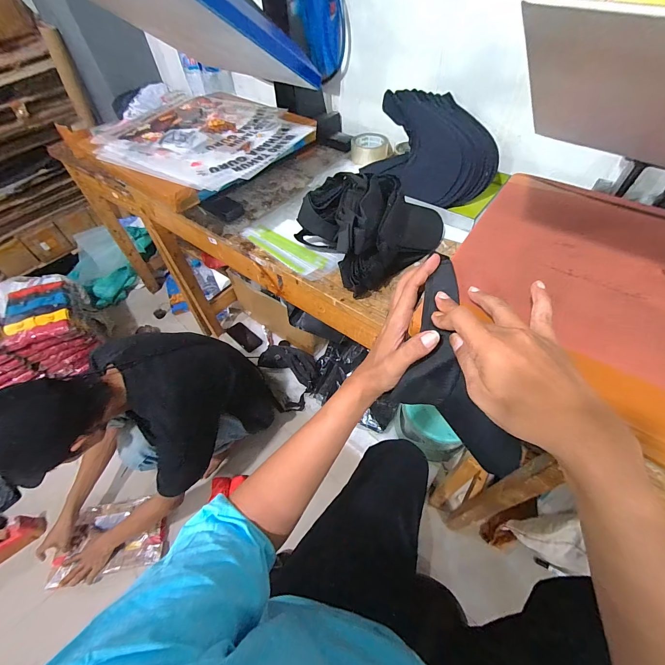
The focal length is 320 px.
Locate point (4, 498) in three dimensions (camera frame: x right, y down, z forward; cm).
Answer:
(-60.8, 30.8, 59.3)

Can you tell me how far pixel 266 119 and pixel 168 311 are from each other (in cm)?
112.9

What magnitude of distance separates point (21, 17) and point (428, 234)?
1862mm

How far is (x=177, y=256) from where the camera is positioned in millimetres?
1099

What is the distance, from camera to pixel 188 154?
0.62m

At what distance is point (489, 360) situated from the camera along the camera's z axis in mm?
275

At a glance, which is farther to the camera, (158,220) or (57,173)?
(57,173)

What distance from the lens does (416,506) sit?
60.1 centimetres

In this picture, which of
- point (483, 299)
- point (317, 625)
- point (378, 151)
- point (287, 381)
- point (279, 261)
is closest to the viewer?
point (483, 299)

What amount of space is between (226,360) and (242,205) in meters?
0.43

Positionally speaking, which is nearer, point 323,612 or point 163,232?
point 323,612

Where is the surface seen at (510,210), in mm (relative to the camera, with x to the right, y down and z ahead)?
(262, -179, 469)

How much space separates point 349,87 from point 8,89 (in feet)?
4.40

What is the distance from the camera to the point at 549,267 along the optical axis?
398mm

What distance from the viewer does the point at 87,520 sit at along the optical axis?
967mm

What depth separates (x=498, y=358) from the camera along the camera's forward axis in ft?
0.89

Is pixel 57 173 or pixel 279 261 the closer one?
pixel 279 261

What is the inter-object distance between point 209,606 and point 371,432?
0.89 m

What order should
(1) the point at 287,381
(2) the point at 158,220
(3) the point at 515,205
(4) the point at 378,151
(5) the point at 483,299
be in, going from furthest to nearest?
1. (1) the point at 287,381
2. (2) the point at 158,220
3. (4) the point at 378,151
4. (3) the point at 515,205
5. (5) the point at 483,299

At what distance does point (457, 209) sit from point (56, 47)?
155.2cm

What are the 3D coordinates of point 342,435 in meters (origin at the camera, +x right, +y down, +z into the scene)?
(0.013, 0.131, 0.406)

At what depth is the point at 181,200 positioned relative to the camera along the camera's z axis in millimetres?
558

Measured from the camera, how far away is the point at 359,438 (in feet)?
3.57
